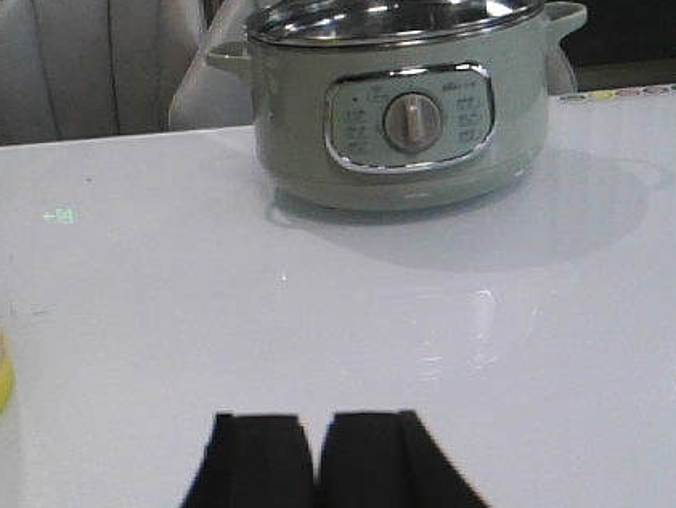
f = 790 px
Judging by eye, the grey pot seen at (399, 92) is 54.5 centimeters from the camera.
Comparing the surface at (116, 397) and the surface at (108, 282), the smaller distance from the camera belongs to the surface at (116, 397).
Between the surface at (472, 203) and the surface at (381, 40), the one more in the foreground is the surface at (381, 40).
Looking at the surface at (249, 200) and the surface at (203, 262), the one further back is the surface at (249, 200).
